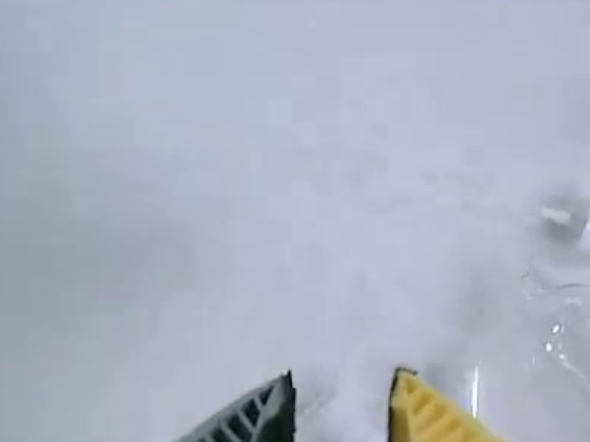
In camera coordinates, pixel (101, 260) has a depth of 0.290 meters.
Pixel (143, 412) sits 0.266 meters from the camera.
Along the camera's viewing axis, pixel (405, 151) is 0.298 meters out.
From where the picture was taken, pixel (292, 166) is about 0.299 meters away.
